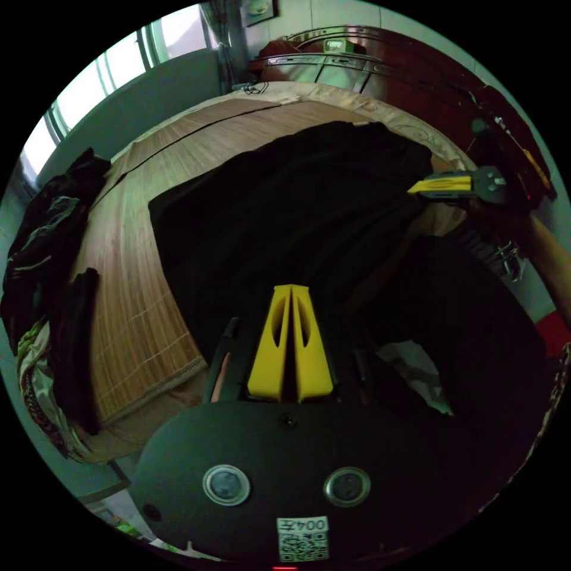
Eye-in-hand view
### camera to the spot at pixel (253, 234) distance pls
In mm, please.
256 mm

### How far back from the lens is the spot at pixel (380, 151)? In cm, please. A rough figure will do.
32 cm

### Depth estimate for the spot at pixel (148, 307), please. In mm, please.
240 mm

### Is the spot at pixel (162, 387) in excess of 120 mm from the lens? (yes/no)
yes

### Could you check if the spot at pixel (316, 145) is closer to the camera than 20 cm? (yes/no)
no

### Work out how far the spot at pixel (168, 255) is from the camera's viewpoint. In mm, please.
250 mm

